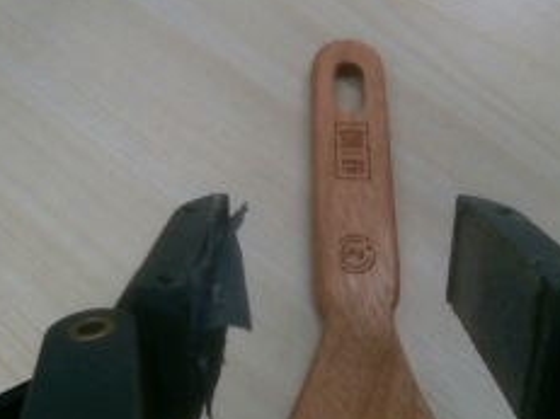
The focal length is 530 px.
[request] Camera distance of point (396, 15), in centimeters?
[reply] 19.8
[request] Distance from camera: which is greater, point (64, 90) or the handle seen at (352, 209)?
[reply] point (64, 90)
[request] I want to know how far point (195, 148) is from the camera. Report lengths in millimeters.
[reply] 177
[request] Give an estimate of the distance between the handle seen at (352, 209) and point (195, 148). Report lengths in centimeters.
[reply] 5.7
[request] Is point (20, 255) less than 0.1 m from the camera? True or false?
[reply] False.
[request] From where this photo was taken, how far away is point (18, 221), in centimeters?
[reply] 16.7
